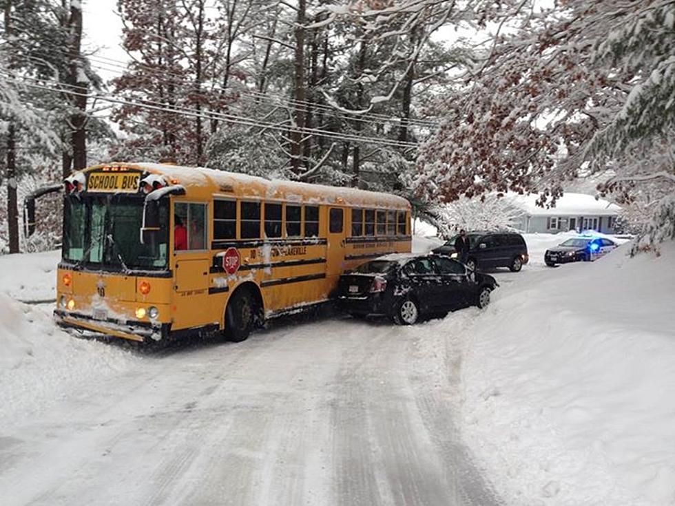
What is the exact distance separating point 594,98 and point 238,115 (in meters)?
18.9

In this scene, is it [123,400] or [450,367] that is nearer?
[123,400]

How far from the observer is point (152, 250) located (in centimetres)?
932

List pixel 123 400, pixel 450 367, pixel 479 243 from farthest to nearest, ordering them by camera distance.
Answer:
pixel 479 243
pixel 450 367
pixel 123 400

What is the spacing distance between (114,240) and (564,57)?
7.20 metres

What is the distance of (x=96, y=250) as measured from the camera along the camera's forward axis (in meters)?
9.76

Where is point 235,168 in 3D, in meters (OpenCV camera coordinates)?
(-3.68, -3.07, 22.06)

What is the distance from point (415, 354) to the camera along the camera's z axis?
10.1m

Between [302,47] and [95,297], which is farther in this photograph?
[302,47]

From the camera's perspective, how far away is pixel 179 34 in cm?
2777

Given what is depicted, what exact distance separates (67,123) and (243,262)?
49.6ft

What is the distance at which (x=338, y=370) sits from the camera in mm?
8977

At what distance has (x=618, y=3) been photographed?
27.6 ft

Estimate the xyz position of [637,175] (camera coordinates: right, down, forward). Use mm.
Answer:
(5538, -1437, 11258)

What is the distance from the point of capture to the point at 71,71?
2278cm

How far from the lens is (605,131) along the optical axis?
7148mm

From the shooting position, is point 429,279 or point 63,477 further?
point 429,279

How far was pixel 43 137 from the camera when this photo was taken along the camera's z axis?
18109 mm

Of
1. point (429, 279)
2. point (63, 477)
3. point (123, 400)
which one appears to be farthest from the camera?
point (429, 279)

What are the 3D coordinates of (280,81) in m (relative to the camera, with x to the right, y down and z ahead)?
(-2.78, -8.38, 29.78)

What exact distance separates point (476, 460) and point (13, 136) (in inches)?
834

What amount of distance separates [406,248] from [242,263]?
8.33 metres

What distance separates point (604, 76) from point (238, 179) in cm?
619
